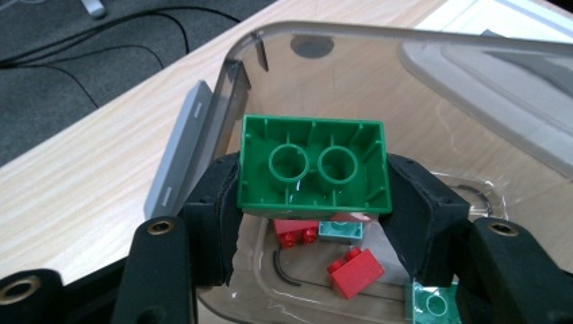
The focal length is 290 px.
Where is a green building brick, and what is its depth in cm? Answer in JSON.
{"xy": [314, 165], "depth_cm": 10.3}
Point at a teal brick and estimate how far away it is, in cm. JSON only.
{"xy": [342, 231], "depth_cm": 21.8}
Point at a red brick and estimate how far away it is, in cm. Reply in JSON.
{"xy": [356, 270], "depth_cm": 20.1}
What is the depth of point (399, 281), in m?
0.222
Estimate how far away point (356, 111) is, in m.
0.215
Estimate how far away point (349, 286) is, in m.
0.198
